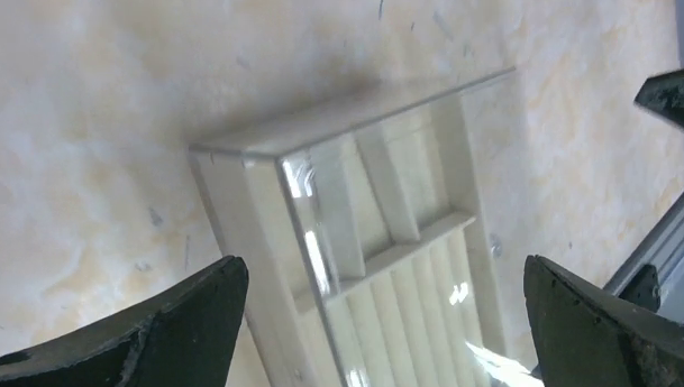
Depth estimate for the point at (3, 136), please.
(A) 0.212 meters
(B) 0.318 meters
A
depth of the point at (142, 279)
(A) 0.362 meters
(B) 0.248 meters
B
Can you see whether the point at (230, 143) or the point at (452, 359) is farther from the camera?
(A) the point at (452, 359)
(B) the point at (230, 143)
A
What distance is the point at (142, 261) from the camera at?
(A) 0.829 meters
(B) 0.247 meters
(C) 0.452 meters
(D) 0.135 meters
B
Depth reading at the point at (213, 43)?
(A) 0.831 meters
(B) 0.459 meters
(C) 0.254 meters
C
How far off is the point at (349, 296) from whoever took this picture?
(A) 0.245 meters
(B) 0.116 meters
A
